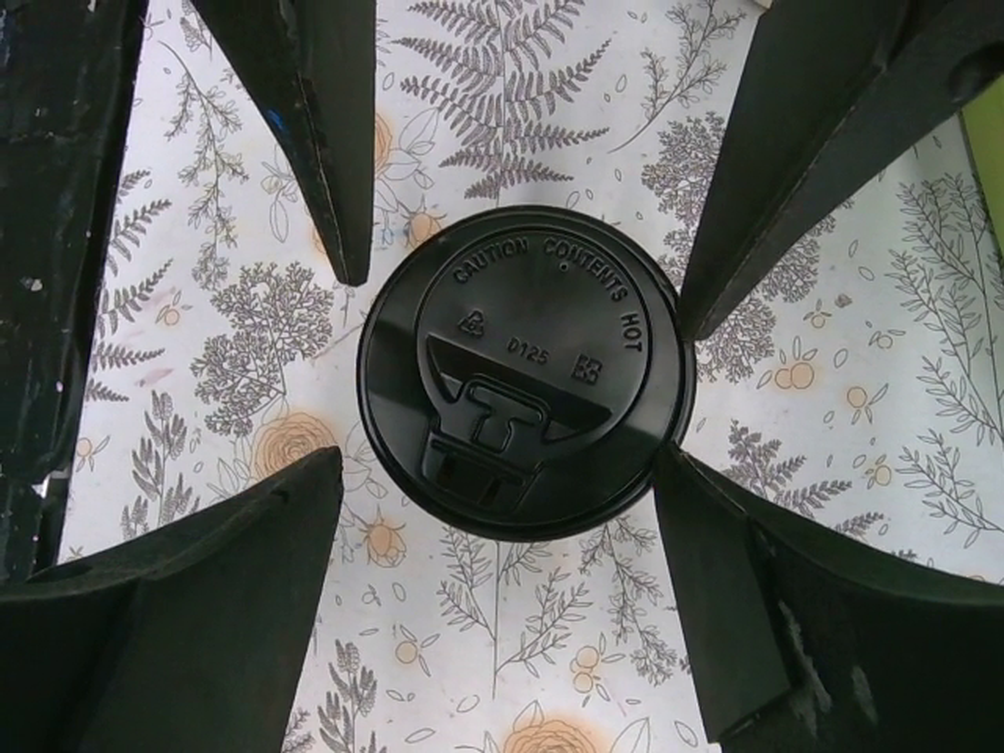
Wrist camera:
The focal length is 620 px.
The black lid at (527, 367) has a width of 8.4 cm.
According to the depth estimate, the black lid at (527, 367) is 15.3 cm from the camera.
